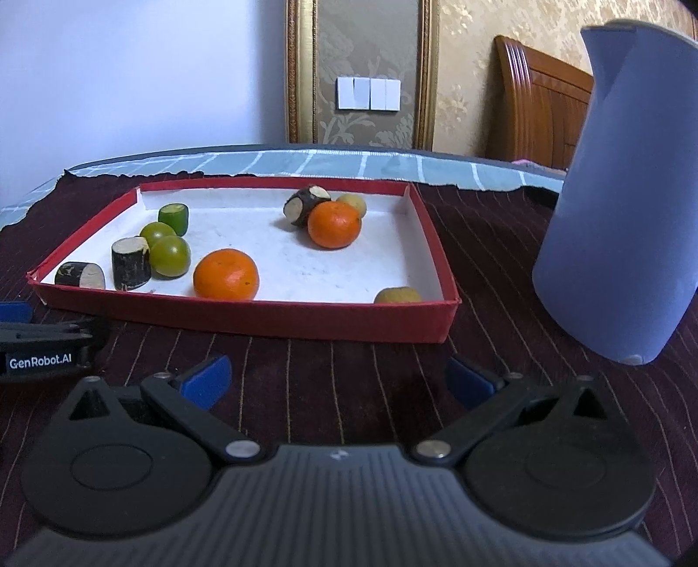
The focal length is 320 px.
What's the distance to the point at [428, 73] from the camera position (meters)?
~0.750 meters
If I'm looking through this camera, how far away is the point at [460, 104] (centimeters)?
~86.6 centimeters
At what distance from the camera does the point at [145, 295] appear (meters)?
~0.170 meters
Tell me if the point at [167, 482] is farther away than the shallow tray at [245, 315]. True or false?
false
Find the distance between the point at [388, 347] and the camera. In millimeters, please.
~184 millimeters
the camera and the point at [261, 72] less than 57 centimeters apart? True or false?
false
